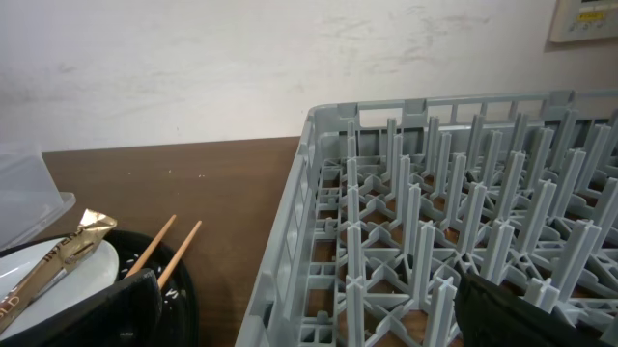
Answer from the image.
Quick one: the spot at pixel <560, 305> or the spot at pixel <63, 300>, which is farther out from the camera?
spot at pixel <63, 300>
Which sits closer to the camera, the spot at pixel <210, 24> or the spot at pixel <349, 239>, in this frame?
spot at pixel <349, 239>
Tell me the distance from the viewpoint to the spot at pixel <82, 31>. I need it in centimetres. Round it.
57
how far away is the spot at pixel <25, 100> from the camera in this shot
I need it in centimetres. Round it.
65
